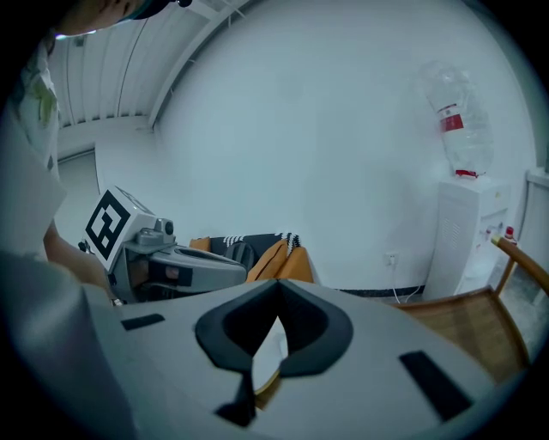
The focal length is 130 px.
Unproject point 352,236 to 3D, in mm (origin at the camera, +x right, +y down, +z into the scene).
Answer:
(467, 122, 737)

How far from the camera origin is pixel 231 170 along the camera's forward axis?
103.4 centimetres

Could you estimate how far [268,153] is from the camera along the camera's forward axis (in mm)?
821

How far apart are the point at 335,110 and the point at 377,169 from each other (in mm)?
379

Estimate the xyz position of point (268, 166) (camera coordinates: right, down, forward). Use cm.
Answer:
(-5.9, -35.2, 85.6)

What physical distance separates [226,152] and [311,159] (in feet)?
2.381

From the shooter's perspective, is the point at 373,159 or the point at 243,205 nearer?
the point at 373,159

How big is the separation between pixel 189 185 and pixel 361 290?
2121 millimetres

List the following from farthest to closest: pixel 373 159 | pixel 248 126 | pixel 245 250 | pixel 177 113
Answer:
pixel 177 113 > pixel 245 250 > pixel 248 126 > pixel 373 159

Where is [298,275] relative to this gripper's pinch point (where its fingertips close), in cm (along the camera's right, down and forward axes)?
(13.4, 30.6, 64.5)

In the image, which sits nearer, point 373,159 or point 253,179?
point 373,159

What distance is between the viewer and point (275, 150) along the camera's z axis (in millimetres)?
791

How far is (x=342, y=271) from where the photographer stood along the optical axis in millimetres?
843

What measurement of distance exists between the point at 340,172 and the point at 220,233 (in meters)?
1.327

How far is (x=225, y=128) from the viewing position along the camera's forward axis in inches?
36.15

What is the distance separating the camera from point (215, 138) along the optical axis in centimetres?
100.5

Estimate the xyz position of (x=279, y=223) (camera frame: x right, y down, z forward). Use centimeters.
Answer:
(1.4, 4.4, 97.3)

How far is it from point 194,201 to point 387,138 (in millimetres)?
1911

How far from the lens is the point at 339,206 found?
2.364 feet

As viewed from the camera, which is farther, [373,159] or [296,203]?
[296,203]

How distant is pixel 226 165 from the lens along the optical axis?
104.4 centimetres

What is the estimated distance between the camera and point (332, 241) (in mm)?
815

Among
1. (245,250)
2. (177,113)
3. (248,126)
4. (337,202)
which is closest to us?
(337,202)

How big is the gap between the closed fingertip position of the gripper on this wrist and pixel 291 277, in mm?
646

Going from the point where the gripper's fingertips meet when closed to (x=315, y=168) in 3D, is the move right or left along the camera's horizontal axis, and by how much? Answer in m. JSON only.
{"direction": "right", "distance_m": 0.229}

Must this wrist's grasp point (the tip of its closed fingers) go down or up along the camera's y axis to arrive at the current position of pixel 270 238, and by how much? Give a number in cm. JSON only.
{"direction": "down", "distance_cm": 11.1}

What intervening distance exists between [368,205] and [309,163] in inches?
16.40
